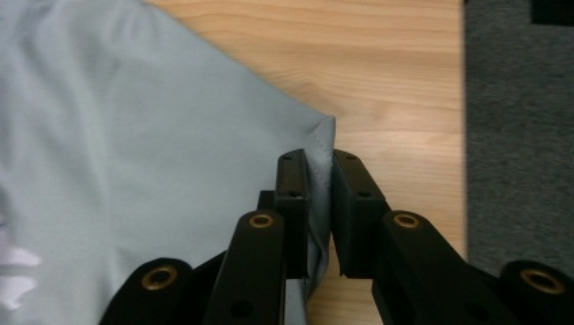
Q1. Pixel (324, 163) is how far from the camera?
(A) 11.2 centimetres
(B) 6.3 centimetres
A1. A

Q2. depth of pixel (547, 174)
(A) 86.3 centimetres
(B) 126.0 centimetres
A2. A

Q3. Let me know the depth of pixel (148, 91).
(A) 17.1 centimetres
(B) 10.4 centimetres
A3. A

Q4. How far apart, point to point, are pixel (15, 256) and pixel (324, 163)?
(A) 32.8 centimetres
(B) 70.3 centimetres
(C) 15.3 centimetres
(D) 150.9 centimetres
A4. C

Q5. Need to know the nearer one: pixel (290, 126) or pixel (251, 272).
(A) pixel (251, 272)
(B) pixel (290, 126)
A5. A

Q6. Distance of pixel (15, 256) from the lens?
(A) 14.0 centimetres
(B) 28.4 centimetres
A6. A

